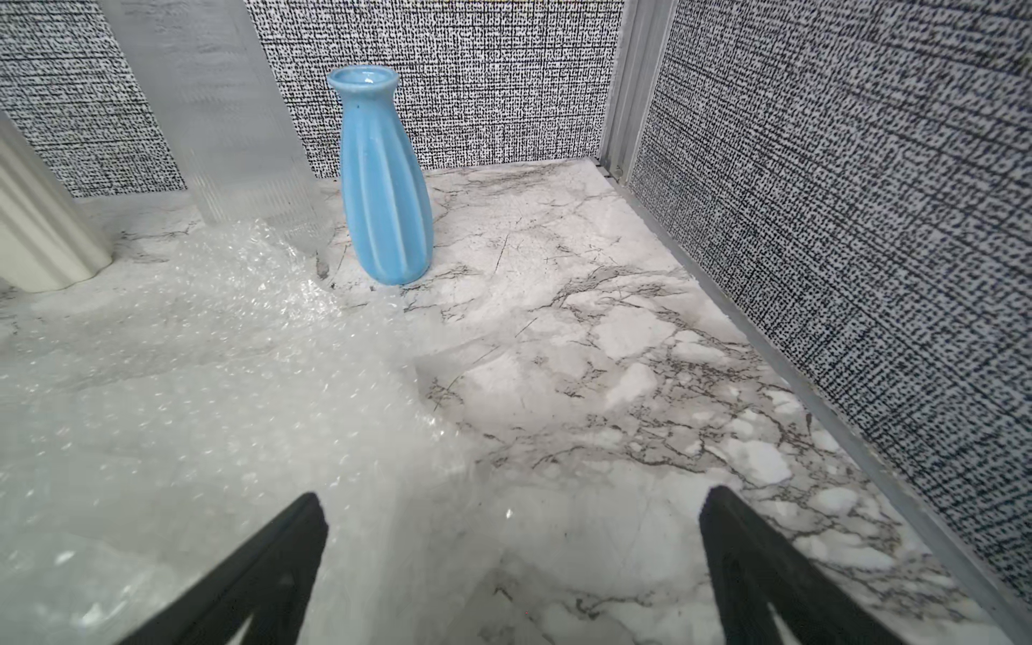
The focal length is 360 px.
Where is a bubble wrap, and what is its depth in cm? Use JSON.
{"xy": [209, 395], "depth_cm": 21.1}
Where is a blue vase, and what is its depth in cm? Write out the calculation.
Position in the image: (388, 218)
Edges: (341, 182), (418, 166)
Apparent size = sqrt((418 - 341)^2 + (182 - 166)^2) = 79 px
Physical size: about 4.9 cm
Depth = focal length * physical size / apparent size = 360 * 4.9 / 79 = 22.3 cm
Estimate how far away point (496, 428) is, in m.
0.201
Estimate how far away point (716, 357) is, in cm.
24.0
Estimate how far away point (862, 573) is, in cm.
15.6
